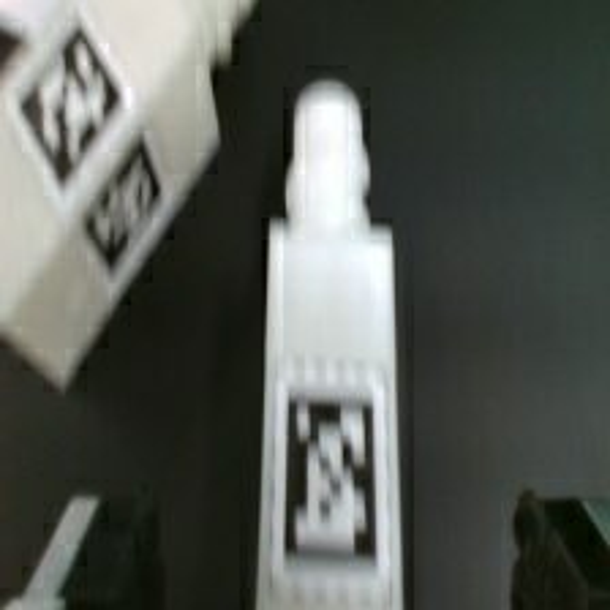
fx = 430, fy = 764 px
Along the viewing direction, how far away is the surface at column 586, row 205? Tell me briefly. Its depth is about 14.5 centimeters.
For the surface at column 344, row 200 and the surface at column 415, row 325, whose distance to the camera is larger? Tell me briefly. Farther: the surface at column 415, row 325
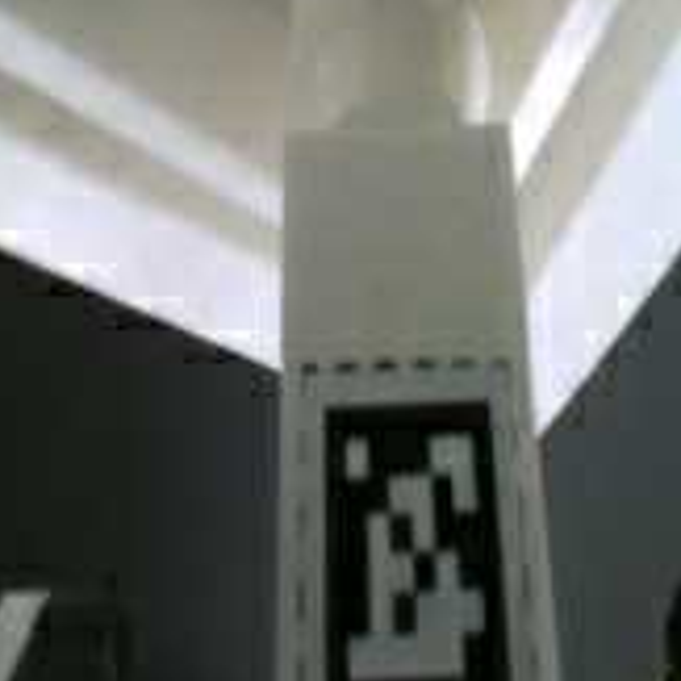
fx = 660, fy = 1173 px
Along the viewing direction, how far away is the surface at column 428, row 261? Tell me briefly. Its depth is about 8.3 centimeters.
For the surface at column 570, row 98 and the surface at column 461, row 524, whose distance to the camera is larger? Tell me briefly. Farther: the surface at column 570, row 98
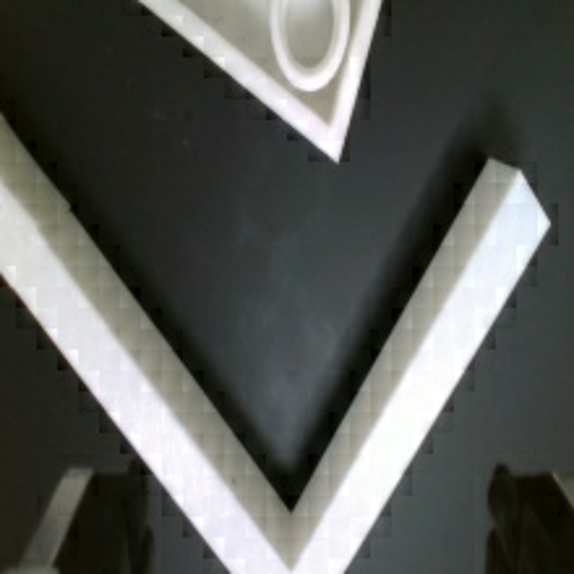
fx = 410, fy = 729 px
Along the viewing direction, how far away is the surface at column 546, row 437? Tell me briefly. Its depth is about 22.7 centimeters.
